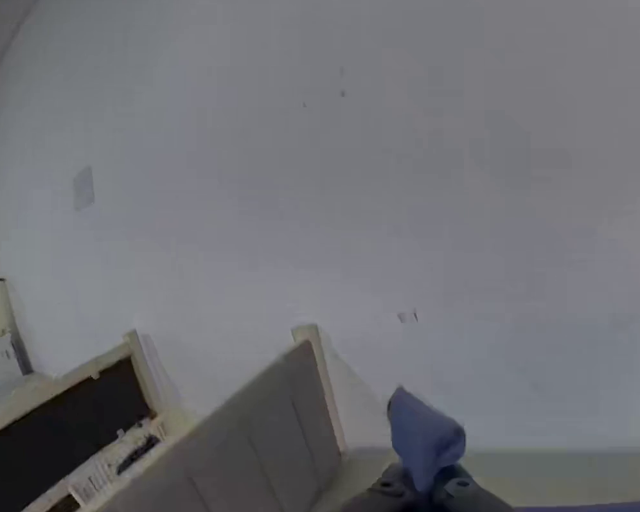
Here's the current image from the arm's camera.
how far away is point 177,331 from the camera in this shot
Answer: about 126.6 cm
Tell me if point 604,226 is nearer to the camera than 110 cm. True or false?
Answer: true
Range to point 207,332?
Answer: about 118.5 cm
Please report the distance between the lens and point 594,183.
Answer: about 59.0 cm
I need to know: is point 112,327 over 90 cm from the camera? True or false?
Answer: true
